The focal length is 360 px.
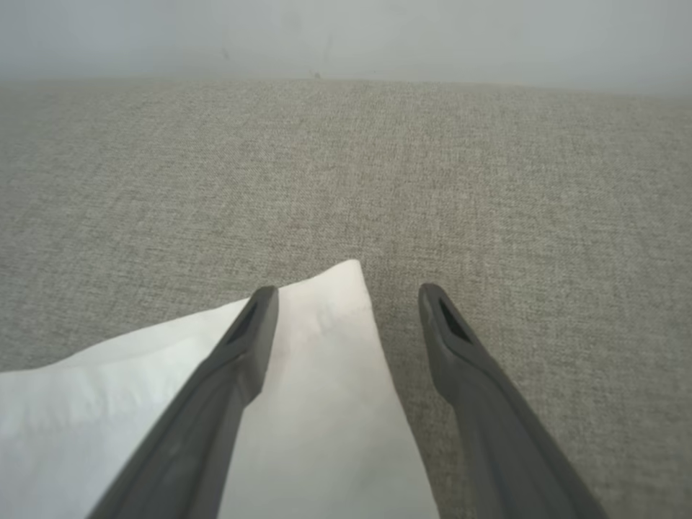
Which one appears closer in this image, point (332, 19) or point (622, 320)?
point (622, 320)

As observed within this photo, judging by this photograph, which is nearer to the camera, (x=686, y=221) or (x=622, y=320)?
(x=622, y=320)

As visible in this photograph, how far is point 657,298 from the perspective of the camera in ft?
0.413

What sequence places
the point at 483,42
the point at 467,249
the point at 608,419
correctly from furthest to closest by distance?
the point at 483,42, the point at 467,249, the point at 608,419

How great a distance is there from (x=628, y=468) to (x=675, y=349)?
4.8cm

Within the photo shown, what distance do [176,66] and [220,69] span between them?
0.141 ft

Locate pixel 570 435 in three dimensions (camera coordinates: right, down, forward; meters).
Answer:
(0.066, 0.052, 0.100)

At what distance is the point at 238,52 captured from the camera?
0.311 m

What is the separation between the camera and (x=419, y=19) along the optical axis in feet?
0.867

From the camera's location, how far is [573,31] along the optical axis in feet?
0.819

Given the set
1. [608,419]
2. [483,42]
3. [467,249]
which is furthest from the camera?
[483,42]

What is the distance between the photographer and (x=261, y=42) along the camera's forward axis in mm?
301

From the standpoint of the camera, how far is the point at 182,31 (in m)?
0.301

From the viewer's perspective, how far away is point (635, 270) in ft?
0.431

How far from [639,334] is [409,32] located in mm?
263

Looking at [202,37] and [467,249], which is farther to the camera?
[202,37]

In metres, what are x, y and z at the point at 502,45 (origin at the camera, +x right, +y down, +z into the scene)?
(0.122, -0.168, 0.269)

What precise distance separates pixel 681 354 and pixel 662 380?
0.60 inches

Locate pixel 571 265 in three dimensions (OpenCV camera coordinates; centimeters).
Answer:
(8.5, 0.2, 13.0)

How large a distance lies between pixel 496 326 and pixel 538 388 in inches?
0.87

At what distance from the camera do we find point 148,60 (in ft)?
1.083

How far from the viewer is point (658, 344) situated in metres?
0.117
